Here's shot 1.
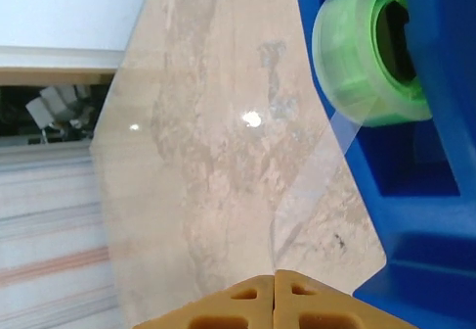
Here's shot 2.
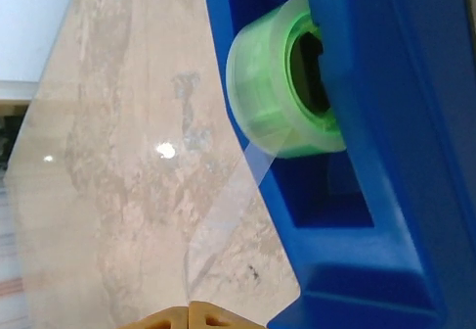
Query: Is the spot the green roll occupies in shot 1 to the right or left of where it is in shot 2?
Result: Right
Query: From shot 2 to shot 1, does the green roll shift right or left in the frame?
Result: Right
